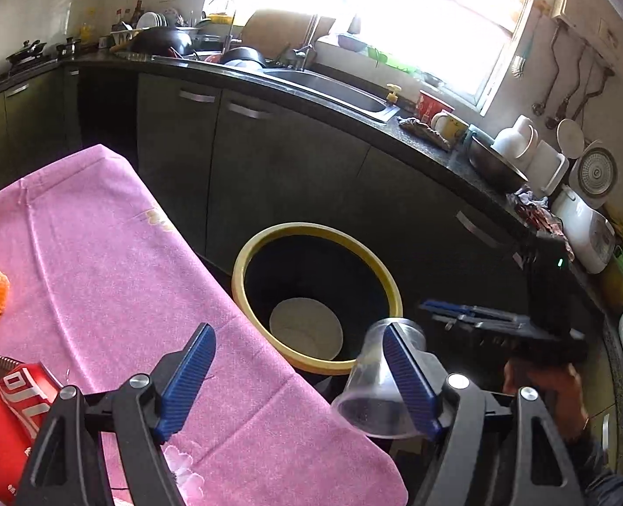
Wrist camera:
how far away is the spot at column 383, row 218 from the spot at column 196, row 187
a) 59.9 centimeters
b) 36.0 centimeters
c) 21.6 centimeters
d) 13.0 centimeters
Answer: a) 59.9 centimeters
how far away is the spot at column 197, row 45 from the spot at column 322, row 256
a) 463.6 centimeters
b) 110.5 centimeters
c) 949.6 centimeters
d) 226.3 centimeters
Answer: b) 110.5 centimeters
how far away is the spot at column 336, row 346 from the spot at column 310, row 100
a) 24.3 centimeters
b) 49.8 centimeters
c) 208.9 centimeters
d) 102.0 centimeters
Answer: b) 49.8 centimeters
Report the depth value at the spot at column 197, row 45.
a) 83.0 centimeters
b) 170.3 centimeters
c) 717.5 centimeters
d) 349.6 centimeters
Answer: a) 83.0 centimeters
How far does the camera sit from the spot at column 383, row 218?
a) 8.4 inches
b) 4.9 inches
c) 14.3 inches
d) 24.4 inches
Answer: d) 24.4 inches
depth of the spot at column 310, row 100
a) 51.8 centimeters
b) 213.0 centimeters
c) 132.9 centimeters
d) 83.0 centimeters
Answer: a) 51.8 centimeters
